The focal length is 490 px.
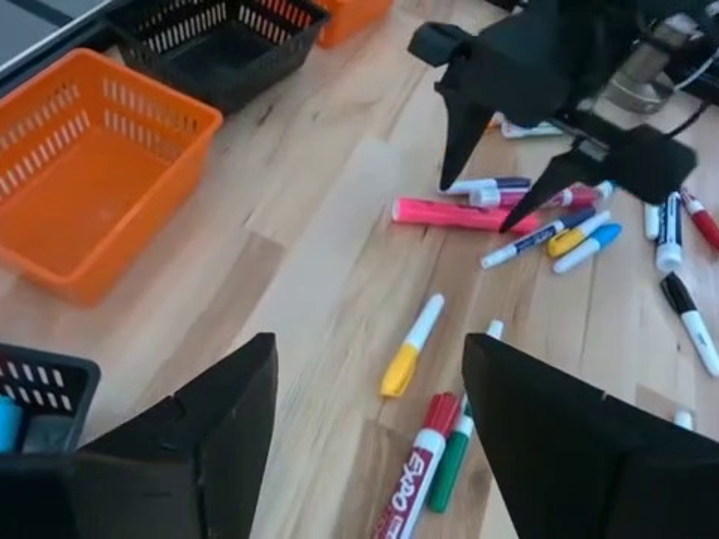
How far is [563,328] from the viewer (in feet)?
1.199

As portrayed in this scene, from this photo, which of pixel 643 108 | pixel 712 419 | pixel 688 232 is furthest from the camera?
pixel 643 108

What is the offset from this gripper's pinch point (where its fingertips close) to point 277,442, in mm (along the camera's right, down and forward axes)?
(-50, 77, 159)

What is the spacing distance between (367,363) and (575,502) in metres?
0.243

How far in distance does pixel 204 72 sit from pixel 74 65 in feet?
0.396

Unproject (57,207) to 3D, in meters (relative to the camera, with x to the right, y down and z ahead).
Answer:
(-0.199, -0.041, 0.307)

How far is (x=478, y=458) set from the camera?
0.294m

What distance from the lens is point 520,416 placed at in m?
0.083

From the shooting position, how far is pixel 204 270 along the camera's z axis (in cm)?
31.4

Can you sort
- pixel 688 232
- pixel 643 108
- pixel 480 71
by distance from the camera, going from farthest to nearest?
pixel 643 108, pixel 688 232, pixel 480 71

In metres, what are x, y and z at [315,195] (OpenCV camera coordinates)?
(-0.035, -0.057, 0.374)

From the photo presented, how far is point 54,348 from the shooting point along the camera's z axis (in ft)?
0.860

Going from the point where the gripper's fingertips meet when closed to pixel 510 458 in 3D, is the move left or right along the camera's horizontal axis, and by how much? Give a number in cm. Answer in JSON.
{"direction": "right", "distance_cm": 2.3}

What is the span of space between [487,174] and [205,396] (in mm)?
403

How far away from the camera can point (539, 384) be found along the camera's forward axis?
81mm

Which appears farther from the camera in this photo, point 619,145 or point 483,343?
point 619,145

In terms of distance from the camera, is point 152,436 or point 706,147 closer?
point 152,436

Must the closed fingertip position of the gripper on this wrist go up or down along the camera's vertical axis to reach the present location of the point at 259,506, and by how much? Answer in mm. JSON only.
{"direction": "down", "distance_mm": 104}

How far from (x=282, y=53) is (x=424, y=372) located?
0.901 feet

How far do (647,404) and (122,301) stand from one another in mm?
360

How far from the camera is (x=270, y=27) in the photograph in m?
0.446

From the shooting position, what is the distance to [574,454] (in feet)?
0.227

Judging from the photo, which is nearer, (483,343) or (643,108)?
(483,343)

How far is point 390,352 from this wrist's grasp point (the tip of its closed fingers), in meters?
0.211

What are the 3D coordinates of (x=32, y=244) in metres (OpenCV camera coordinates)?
(-0.204, -0.015, 0.289)

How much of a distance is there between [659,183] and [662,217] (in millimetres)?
196

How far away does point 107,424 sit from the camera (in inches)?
9.80
